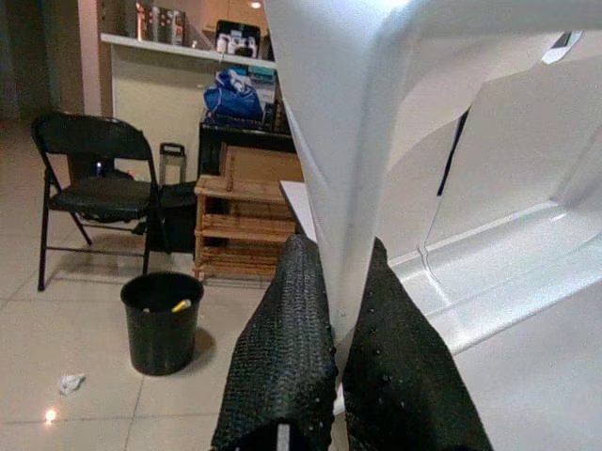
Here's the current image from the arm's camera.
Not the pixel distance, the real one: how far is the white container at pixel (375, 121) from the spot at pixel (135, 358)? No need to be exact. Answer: 1.24 meters.
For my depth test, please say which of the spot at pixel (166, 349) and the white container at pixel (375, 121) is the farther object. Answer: The spot at pixel (166, 349).
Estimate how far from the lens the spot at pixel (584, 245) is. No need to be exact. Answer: 0.28 meters.
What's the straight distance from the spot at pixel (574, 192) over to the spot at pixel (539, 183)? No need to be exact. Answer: 0.04 meters.
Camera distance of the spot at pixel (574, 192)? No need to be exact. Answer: 0.28 meters.
